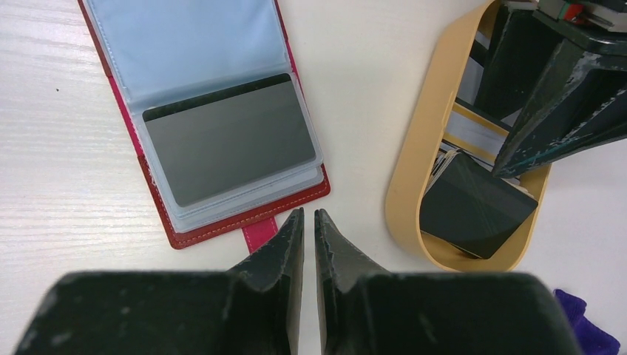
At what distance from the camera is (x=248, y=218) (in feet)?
0.635

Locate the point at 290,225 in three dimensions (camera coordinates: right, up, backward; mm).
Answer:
(-8, -17, -118)

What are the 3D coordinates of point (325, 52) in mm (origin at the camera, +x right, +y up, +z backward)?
(9, 83, -211)

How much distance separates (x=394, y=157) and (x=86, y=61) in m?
0.196

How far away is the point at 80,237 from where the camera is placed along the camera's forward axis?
170mm

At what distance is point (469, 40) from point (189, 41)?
0.546 ft

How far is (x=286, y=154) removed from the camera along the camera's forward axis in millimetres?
193

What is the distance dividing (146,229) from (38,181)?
57mm

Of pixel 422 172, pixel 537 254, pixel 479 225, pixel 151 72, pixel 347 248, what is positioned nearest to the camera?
pixel 347 248

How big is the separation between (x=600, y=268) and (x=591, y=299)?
0.033m

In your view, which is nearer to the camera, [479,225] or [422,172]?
[422,172]

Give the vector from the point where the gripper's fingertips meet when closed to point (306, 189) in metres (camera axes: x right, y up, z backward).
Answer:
(-0.002, 0.010, -0.056)

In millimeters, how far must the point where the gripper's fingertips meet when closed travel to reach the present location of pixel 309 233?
66

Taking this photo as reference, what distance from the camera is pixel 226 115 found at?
18.0 cm

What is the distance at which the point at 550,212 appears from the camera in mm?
290

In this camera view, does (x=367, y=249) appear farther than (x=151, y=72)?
Yes

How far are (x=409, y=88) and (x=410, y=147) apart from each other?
4.8cm

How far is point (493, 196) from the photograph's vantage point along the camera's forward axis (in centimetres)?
20.5

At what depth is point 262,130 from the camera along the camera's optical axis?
187 mm

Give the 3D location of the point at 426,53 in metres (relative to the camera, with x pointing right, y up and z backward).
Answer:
(0.085, 0.093, -0.236)

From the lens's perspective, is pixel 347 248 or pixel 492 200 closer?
pixel 347 248

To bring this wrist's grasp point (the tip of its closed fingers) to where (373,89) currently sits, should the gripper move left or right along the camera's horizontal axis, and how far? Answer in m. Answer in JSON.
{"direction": "right", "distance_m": 0.044}

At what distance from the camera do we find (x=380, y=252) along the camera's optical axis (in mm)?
232

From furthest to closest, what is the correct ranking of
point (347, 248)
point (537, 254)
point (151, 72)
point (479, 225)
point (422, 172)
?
1. point (537, 254)
2. point (479, 225)
3. point (422, 172)
4. point (151, 72)
5. point (347, 248)

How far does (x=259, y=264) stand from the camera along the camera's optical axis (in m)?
0.083

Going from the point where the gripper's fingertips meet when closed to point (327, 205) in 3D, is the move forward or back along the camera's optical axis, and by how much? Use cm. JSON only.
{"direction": "forward", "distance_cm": 6.7}
